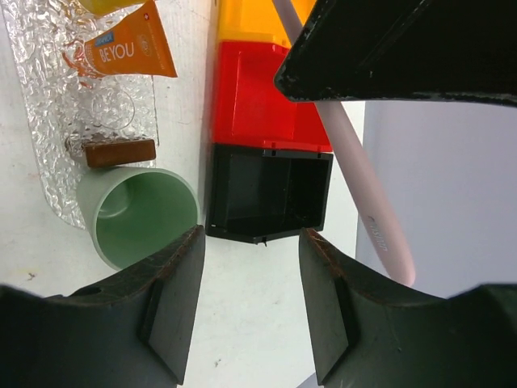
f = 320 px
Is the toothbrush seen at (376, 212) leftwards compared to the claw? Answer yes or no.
no

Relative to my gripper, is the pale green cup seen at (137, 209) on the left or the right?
I'd say left.

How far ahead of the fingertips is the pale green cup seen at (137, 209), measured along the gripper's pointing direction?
Roughly 12.8 centimeters ahead of the tips.

